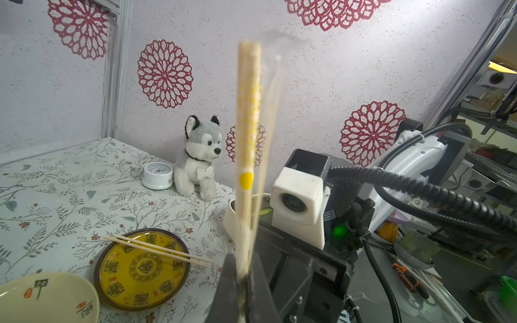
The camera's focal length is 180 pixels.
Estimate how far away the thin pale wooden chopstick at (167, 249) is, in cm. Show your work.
Actual size ~ 20.4 cm
Edge pixels: (113, 235), (213, 262)
Size in pixels = sqrt((213 - 113)**2 + (262 - 235)**2) = 104 px
Depth = focal length * actual size / size in pixels = 180 * 20.4 / 104 = 35.3 cm
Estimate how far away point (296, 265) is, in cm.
14.4
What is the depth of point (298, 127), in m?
0.627
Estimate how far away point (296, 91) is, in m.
0.595
